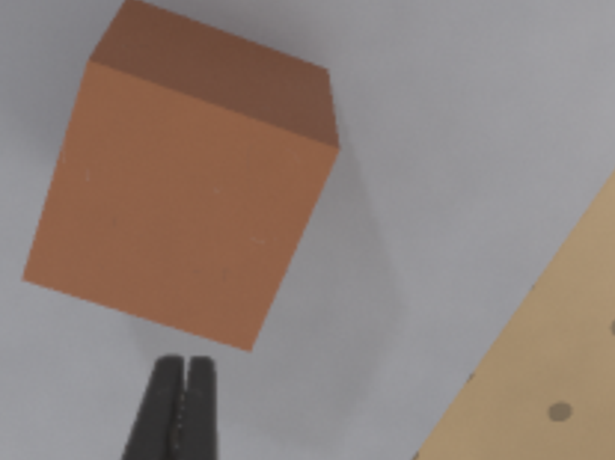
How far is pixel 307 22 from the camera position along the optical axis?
0.23 m

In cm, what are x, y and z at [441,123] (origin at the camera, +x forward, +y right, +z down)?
(23.9, 3.4, -2.7)

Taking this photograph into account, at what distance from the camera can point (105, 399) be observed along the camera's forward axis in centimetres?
27.6

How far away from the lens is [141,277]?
198 millimetres

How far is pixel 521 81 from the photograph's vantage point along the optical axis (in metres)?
0.23

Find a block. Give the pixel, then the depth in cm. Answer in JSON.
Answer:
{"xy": [185, 176], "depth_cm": 18.7}

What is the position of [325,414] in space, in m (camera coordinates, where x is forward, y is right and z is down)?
(0.280, 0.005, 0.054)

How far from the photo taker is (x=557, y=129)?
241 millimetres

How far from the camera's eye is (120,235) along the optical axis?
193 mm

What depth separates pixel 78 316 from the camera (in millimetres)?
263

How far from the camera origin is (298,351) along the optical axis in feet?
0.89
